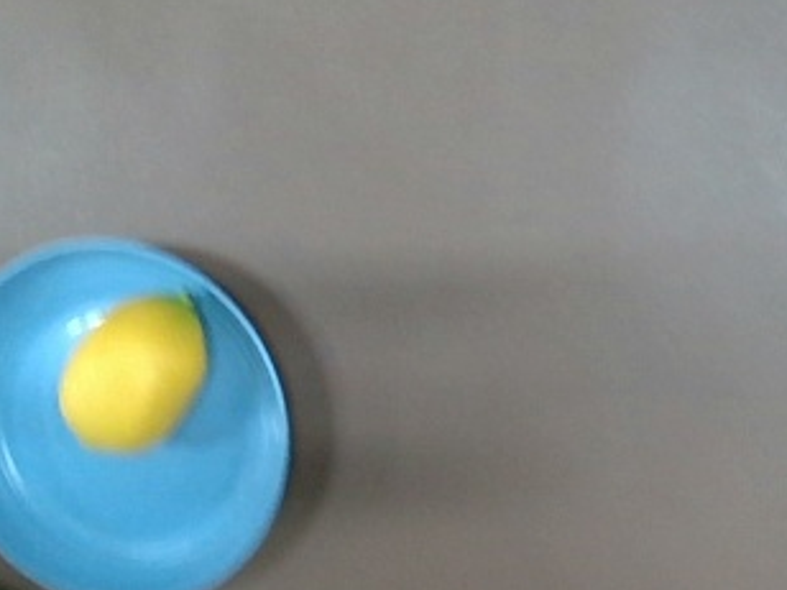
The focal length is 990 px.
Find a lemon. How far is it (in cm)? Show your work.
Location: (134, 376)
Opposite edges: (134, 300), (134, 450)
Span in pixels = 450 - 300 = 150 px
Actual span ≈ 7.7 cm
Depth = focal length · actual span / span in pixels = 990 · 7.7 / 150 = 50.8 cm
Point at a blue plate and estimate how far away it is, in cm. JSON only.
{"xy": [144, 529], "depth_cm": 55.7}
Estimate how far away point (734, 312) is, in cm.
49.8
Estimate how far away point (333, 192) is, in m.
0.52
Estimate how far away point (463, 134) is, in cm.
50.4
